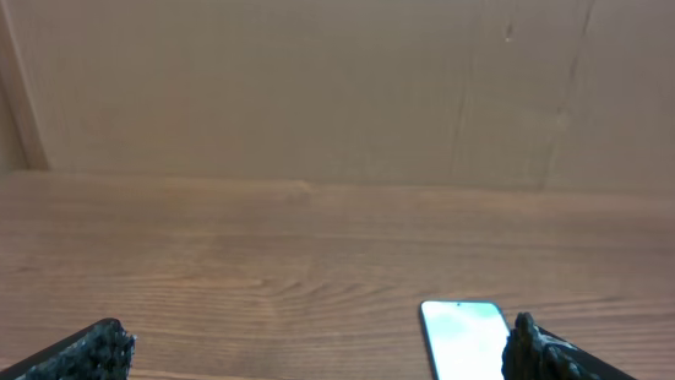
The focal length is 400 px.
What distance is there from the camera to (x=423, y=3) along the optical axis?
0.54 m

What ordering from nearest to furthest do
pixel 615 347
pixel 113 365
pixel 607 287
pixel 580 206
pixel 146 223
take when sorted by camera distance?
pixel 113 365 → pixel 615 347 → pixel 607 287 → pixel 146 223 → pixel 580 206

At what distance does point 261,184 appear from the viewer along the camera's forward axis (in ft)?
2.08

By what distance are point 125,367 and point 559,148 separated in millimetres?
666

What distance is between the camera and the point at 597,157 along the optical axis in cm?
62.5

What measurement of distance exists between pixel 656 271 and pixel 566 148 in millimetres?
226

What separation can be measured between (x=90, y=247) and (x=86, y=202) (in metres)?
0.13

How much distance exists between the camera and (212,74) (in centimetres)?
58.8

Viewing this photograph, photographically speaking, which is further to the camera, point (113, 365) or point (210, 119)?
point (210, 119)

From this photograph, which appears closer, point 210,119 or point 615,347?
point 615,347

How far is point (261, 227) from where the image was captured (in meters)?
0.52

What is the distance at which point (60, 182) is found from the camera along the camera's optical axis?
2.050 feet

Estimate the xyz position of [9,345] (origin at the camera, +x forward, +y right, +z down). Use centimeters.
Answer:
(33.1, -28.7, 13.6)

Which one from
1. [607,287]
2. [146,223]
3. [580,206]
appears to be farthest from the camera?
[580,206]

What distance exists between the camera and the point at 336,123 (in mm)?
613

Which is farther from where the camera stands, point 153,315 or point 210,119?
point 210,119

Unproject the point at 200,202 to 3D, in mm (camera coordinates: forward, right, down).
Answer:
(574, -200, 19)

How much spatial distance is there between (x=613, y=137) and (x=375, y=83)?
1.210 feet

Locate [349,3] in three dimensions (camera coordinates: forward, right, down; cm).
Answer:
(54.5, 1.6, -25.3)

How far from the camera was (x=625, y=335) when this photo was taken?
36.8cm

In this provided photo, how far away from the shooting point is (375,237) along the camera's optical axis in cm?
50.5

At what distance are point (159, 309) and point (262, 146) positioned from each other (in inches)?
12.59

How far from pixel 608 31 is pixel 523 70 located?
0.11 m
